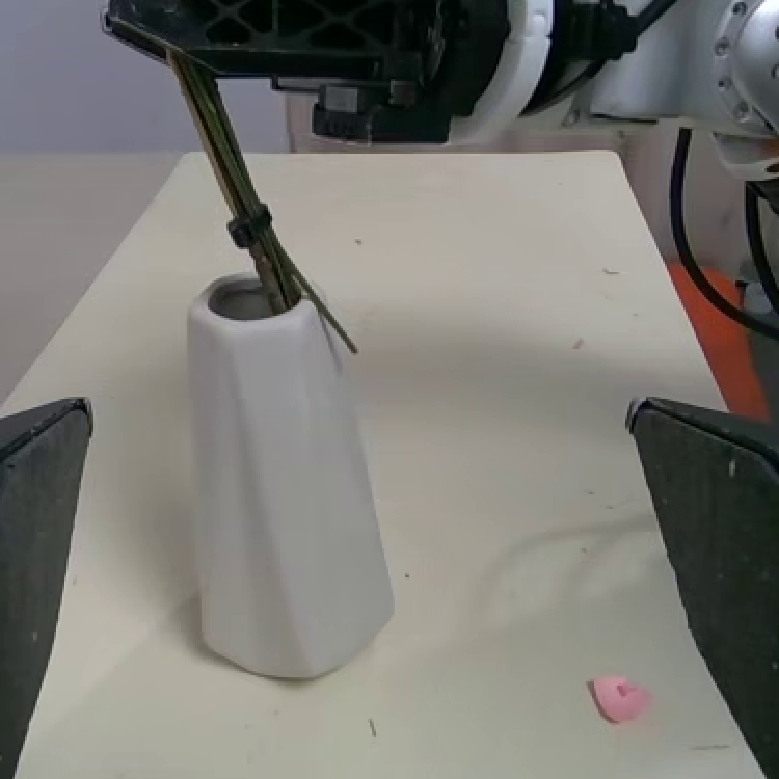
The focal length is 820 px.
distance from camera to the tall vase at [291, 563] (centimeters):
27.7
the tall vase at [291, 563] aperture needed (centimeters):
6.0
